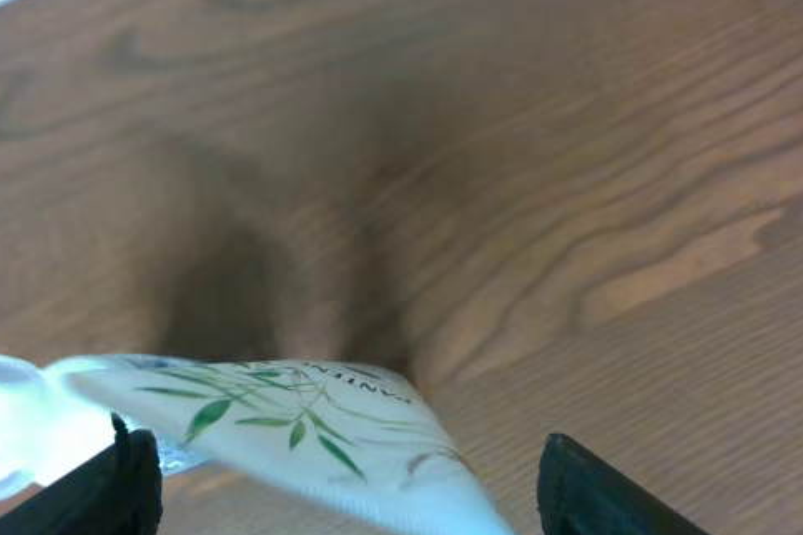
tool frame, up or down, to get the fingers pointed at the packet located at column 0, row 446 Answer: down
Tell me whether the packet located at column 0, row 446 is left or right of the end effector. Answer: left
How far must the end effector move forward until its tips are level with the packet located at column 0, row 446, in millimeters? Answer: about 30 millimeters
